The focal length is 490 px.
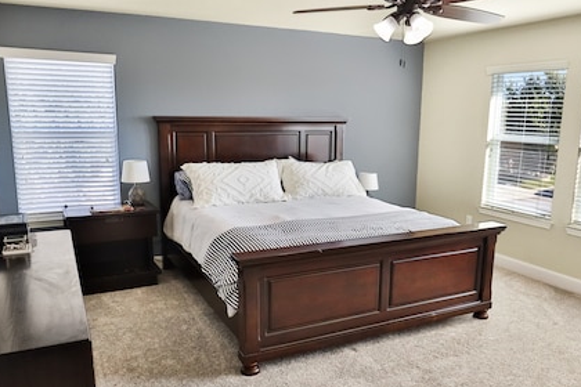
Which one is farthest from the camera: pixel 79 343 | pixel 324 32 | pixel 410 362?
pixel 324 32

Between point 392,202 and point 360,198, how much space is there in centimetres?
140

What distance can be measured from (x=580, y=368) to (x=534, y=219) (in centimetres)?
192

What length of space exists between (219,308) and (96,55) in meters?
2.42

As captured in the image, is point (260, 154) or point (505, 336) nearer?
point (505, 336)

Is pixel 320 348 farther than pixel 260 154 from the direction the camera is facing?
No

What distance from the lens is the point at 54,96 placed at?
4.20m

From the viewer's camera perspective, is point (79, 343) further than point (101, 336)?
No

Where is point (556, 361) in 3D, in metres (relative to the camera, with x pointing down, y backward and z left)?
(1.03, -2.95, -1.63)

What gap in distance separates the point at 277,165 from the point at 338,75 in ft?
4.21

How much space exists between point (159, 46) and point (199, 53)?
362 millimetres

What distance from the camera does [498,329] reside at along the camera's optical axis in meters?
3.42

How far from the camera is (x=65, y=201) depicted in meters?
4.35

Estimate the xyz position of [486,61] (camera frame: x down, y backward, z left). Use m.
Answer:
(-1.30, -4.92, -1.94)

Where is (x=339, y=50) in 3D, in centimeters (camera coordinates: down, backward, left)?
(-150, -525, -52)

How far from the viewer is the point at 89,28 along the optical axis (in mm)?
4232

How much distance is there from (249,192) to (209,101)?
1.05 meters

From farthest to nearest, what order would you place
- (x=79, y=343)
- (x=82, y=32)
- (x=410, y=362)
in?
(x=82, y=32), (x=410, y=362), (x=79, y=343)

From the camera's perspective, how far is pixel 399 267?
3232 millimetres

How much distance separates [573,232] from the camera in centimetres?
418

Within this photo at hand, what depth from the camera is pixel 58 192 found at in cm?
431

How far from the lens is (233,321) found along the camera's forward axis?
3.09 metres

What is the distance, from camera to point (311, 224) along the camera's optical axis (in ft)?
11.3
